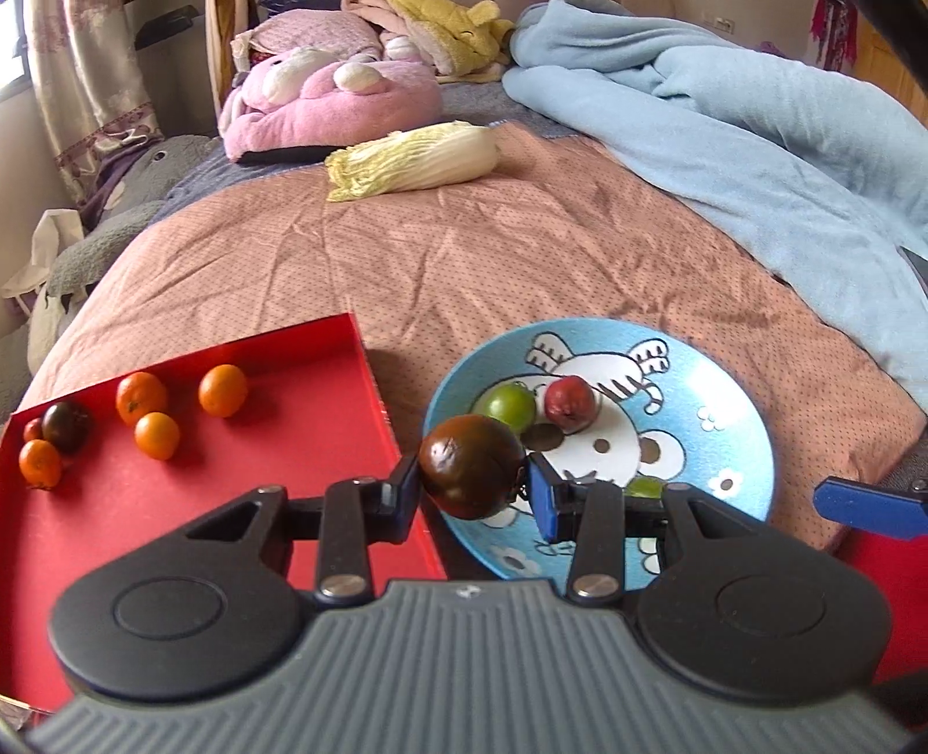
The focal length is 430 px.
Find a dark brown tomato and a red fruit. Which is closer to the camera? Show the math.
Dark brown tomato: pixel (471, 467), depth ≈ 12.7 cm
Red fruit: pixel (572, 401), depth ≈ 24.7 cm
Comparison: 12.7 < 24.7
Closer: dark brown tomato
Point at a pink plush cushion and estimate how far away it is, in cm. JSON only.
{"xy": [331, 99], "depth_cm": 51.2}
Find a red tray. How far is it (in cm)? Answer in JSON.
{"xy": [174, 511], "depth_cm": 20.3}
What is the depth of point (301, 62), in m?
0.537
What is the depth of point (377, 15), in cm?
97.4
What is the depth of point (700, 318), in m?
0.321
